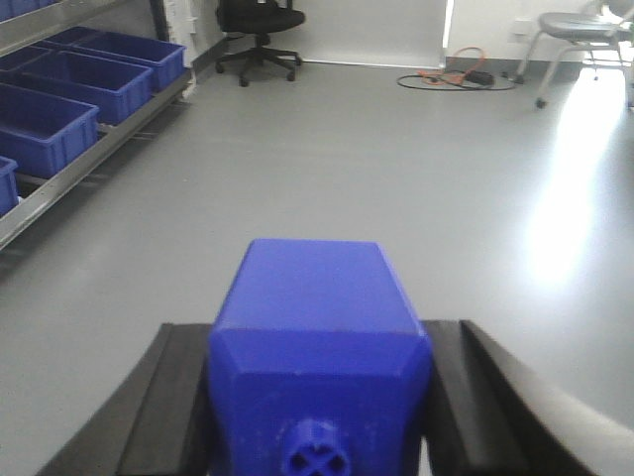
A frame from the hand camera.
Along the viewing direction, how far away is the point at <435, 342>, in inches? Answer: I'd estimate 3.8 in.
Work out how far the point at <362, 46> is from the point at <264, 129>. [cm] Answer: I'd say 129.4 cm.
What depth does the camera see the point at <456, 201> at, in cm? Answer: 205.1 cm.
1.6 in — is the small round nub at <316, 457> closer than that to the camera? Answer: no
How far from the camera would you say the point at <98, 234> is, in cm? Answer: About 191.4 cm.
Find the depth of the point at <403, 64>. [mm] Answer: Approximately 3537 mm.
